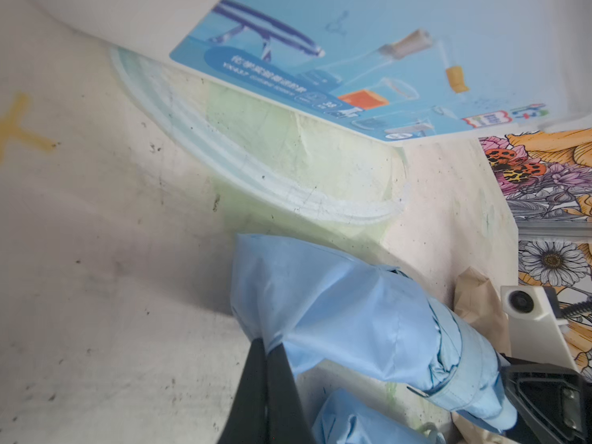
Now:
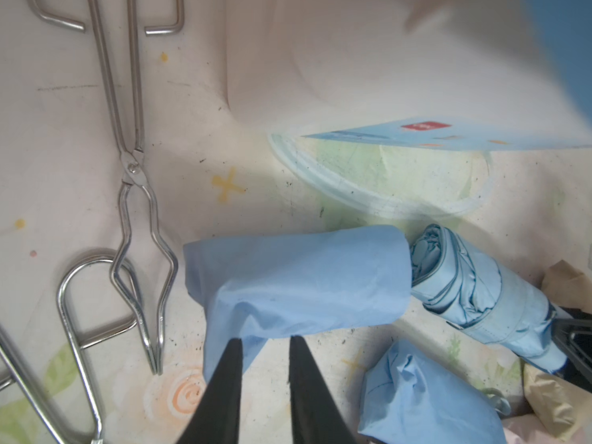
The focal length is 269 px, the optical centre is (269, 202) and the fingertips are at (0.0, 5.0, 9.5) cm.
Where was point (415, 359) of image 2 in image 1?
[359, 420]
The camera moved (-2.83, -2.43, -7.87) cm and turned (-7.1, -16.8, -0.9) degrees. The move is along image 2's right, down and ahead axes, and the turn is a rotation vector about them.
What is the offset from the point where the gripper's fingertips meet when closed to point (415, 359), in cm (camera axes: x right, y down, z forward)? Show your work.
In image 1: (359, 420)
Lens distortion: small
Corrected for the turn = (359, 420) rotated by (7.1, 16.8, 0.9) degrees = (441, 398)
Disparity in y = 398 - 359 = 39 px
Pixels from centre = 398 - 202 = 196 px
Depth = (focal length * move down - pixels from centre * move ahead) / disparity = (269 * (-2.43) - 196 * (-7.87)) / 39 = (-653.67 - (-1542.52)) / 39 = 888.85 / 39 = 22.8 cm
Right of the camera: about 12.5 cm
Down from the camera: about 12.5 cm
From the fingertips = (right, down, depth) - fingertips = (12.5, 12.5, 22.8) - (0.0, 5.0, 9.5) = (12.5, 7.5, 13.3) cm
Would the fingertips close on that exact spot? no
